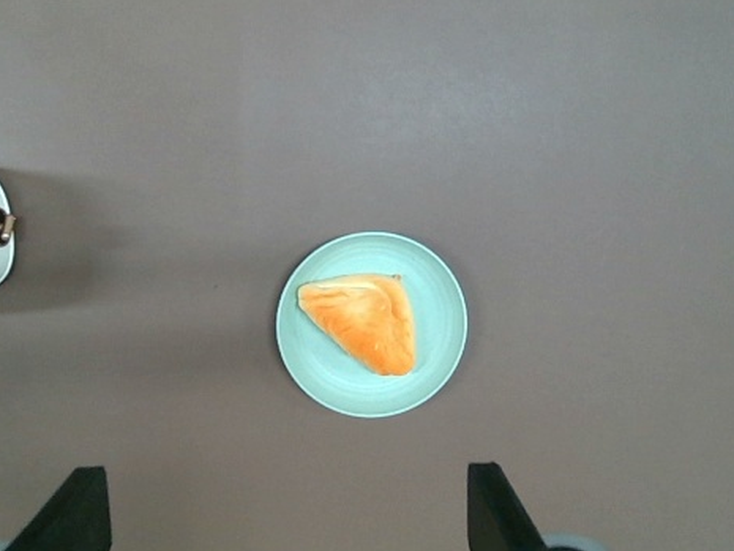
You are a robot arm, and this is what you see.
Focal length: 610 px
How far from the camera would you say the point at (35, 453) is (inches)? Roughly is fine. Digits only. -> 26
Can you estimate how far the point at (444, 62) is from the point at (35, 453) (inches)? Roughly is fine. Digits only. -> 24
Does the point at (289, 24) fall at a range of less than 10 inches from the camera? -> no
